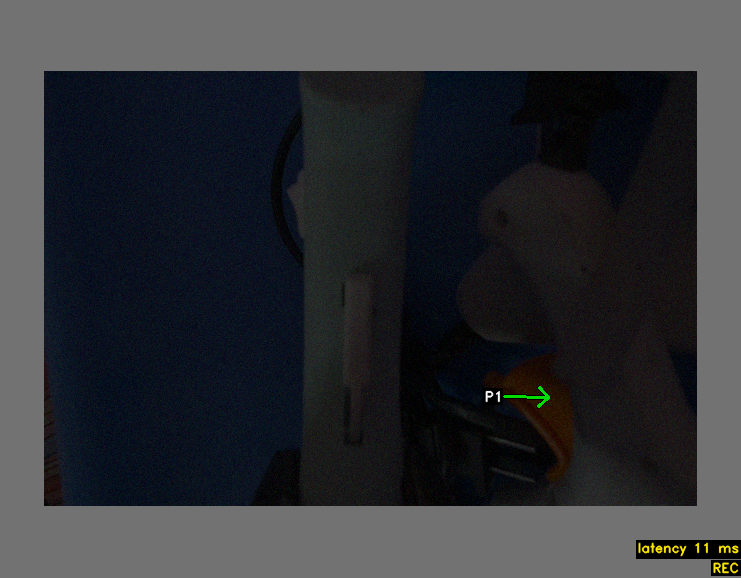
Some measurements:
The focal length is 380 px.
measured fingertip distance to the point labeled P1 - 60 millimetres
